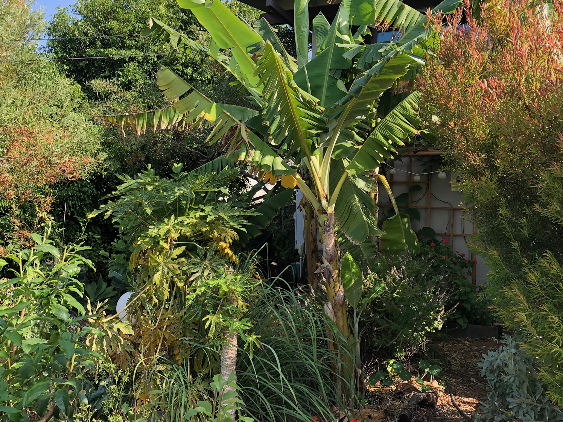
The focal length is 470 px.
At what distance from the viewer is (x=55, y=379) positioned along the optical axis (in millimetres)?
2497

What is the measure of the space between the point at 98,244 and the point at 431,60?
729cm

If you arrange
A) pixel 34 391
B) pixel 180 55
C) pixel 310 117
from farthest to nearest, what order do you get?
pixel 180 55, pixel 310 117, pixel 34 391

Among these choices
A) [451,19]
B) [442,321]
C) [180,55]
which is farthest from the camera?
[180,55]

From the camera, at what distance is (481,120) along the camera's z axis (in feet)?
9.60

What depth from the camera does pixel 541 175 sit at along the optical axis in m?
2.54

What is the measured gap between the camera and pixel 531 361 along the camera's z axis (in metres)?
3.51

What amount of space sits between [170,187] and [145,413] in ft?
7.63

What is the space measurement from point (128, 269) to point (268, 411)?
234 cm

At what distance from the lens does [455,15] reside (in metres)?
3.26

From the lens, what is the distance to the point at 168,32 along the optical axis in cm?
538

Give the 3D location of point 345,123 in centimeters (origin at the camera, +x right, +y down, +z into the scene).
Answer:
(61, -84, 442)

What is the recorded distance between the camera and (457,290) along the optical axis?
20.5 ft

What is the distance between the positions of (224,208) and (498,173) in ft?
8.89

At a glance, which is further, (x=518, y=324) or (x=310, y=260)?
(x=310, y=260)

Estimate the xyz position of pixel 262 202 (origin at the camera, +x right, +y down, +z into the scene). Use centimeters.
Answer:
(-24, -11, 597)

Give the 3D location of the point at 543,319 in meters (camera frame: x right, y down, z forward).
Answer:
(1.44, 0.59, 2.63)

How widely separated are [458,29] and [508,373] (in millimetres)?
2617

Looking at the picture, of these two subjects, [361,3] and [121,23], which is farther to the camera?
[121,23]

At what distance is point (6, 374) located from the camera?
226 centimetres

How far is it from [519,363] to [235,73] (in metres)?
3.66

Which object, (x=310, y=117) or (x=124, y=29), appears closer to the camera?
(x=310, y=117)

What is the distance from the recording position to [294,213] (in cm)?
884
